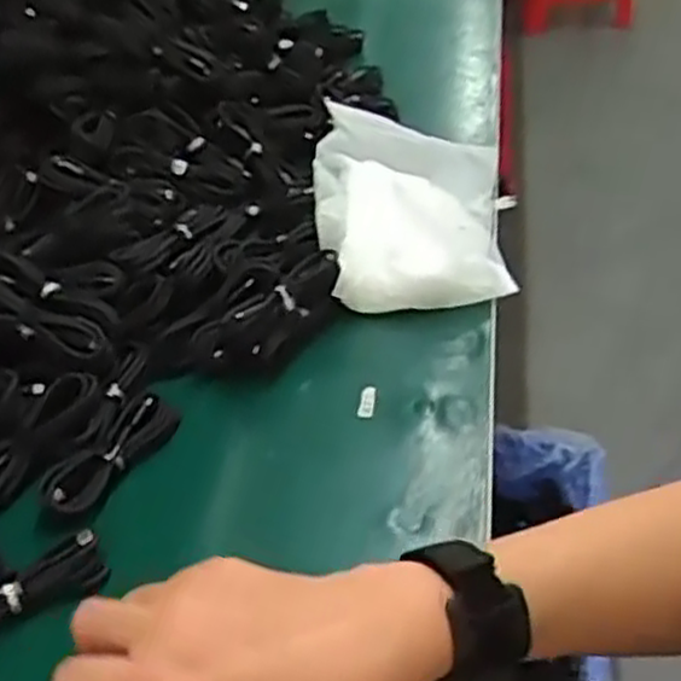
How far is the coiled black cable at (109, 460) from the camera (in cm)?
57.6
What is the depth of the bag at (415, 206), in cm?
77.1
